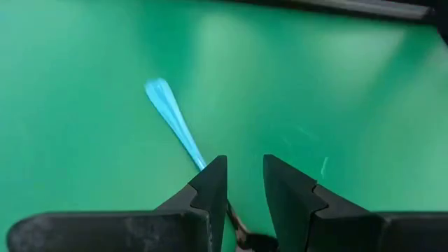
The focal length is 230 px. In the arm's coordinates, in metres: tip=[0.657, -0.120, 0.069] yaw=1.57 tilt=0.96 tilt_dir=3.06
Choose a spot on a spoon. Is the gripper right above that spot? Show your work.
Spoon: at (259, 239)
Where the gripper would land: (232, 200)
Offset right in the picture ≈ 0.017 m
Offset up in the picture ≈ -0.024 m
Picture right, in the arm's axes = (cos(yaw), sin(yaw)) = (cos(1.57), sin(1.57)) = (0.001, 1.000)
Picture up, in the arm's axes = (-sin(yaw), cos(yaw)) = (-1.000, 0.001)
Move = offset right * picture right + offset up * picture up = 0.017 * (0.001, 1.000) + (-0.024) * (-1.000, 0.001) = (0.024, 0.017) m
New position = tip + move = (0.657, -0.120) + (0.024, 0.017) = (0.681, -0.103) m
Length of the move = sqrt(0.024^2 + 0.017^2) = 0.029 m
Lined up (within 0.02 m)? 0.029 >= 0.02, so no
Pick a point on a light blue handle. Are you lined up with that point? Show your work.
Light blue handle: at (159, 92)
Where the gripper would land: (232, 200)
Offset right in the picture ≈ -0.062 m
Offset up in the picture ≈ 0.090 m
Picture right, in the arm's axes = (cos(yaw), sin(yaw)) = (cos(1.57), sin(1.57)) = (0.001, 1.000)
Picture up, in the arm's axes = (-sin(yaw), cos(yaw)) = (-1.000, 0.001)
Move = offset right * picture right + offset up * picture up = -0.062 * (0.001, 1.000) + 0.090 * (-1.000, 0.001) = (-0.090, -0.062) m
New position = tip + move = (0.657, -0.120) + (-0.090, -0.062) = (0.567, -0.182) m
Length of the move = sqrt((-0.090)^2 + (-0.062)^2) = 0.109 m
Lined up (within 0.02 m)? 0.109 >= 0.02, so no
